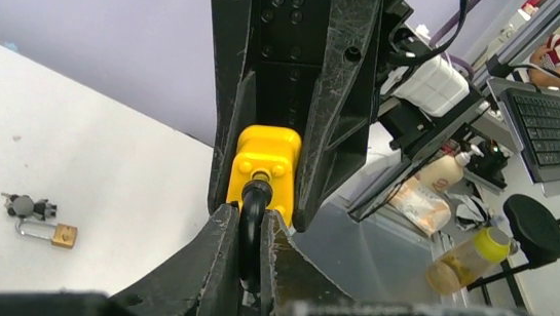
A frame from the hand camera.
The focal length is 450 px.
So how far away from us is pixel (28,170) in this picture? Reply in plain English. In this image, the depth of pixel (28,170) is roughly 62.3 cm.
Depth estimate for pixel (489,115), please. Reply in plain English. In camera coordinates, pixel (489,115) has a depth of 82.3 cm.
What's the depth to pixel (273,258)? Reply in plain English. The depth of pixel (273,258) is 9.8 cm.
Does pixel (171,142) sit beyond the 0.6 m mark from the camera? Yes.
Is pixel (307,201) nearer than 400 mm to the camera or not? Yes.
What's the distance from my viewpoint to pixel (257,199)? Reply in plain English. Pixel (257,199) has a depth from the camera of 14.5 cm.
